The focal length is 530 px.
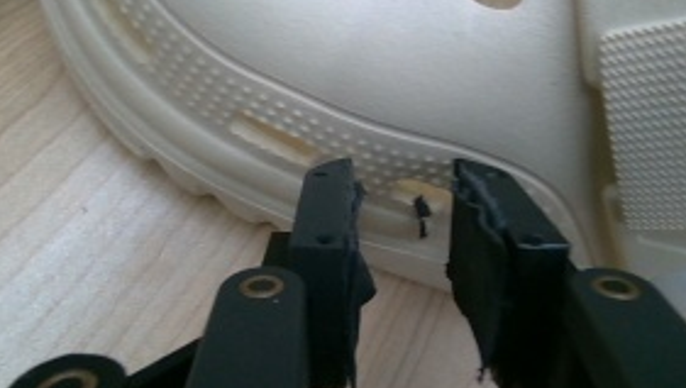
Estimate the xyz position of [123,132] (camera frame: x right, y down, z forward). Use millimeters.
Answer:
(-53, -15, 129)

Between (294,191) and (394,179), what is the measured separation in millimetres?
26

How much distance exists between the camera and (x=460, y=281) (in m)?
0.094

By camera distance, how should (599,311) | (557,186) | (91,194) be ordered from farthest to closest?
1. (91,194)
2. (557,186)
3. (599,311)

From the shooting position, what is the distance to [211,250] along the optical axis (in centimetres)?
13.2

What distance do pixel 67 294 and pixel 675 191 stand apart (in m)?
0.129

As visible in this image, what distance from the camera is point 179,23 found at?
0.343 feet

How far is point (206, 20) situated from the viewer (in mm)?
103

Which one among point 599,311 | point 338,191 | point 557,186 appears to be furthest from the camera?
point 557,186

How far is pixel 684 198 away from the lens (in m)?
0.096

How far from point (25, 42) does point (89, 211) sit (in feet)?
0.157

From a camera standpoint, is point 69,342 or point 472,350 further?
point 472,350

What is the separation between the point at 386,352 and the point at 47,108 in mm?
105

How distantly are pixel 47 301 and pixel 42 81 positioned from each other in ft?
0.181

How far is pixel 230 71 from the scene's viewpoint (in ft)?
0.347

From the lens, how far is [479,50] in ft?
0.328

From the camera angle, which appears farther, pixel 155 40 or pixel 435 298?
pixel 435 298

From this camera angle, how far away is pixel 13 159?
0.127 metres

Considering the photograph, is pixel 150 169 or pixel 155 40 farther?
pixel 150 169

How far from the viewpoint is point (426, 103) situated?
0.104 meters

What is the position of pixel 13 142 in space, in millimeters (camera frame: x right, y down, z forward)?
(-79, -12, 128)

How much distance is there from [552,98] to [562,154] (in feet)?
0.040

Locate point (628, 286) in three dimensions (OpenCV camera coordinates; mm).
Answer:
(38, 12, 70)
